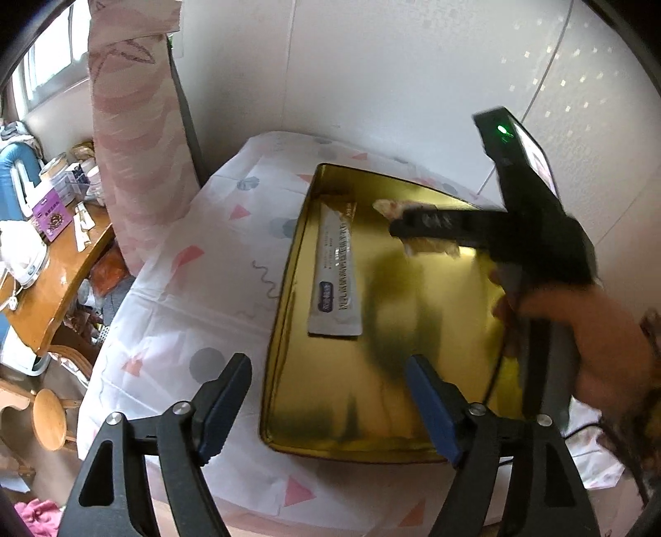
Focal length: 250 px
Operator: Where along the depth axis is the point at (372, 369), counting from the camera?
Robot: The point at (372, 369) sits about 201 millimetres away.
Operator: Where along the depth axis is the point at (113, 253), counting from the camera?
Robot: The point at (113, 253) sits about 626 millimetres away.
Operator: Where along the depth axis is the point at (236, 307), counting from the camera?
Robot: The point at (236, 307) sits about 213 millimetres away.
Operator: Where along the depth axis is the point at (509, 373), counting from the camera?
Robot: The point at (509, 373) sits about 214 millimetres away.
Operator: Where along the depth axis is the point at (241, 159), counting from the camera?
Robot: The point at (241, 159) sits about 324 millimetres away.
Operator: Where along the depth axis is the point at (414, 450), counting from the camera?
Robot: The point at (414, 450) sits about 166 millimetres away.
